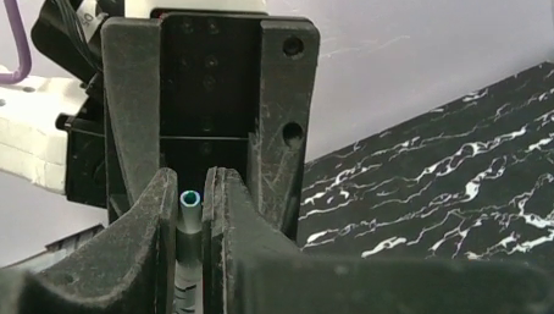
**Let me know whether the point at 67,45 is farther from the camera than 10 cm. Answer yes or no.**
yes

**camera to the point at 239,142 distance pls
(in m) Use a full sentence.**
Measured from the camera, the point at 239,142 is 0.217 m away.

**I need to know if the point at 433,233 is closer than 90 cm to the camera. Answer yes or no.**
yes

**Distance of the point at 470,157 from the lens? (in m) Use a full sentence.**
Along the camera's viewing axis, the point at 470,157 is 0.682 m out.

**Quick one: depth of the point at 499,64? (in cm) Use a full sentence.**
In camera coordinates, the point at 499,64 has a depth of 80.3 cm.

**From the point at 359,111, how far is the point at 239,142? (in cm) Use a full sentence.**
The segment joining the point at 359,111 and the point at 239,142 has a length of 59.4 cm.

